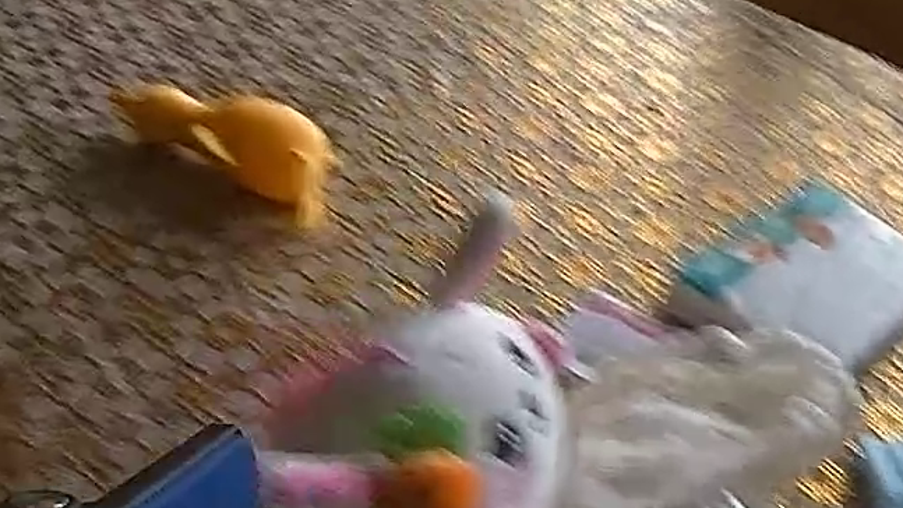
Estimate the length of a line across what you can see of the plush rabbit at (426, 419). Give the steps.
True size ≈ 8.7 cm
Edge pixels: (272, 414), (566, 425)
Size in the image = √((566 - 272)² + (425 - 414)²) = 294 px
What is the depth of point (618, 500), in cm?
30.9
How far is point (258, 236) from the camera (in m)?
0.440
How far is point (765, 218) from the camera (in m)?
0.475
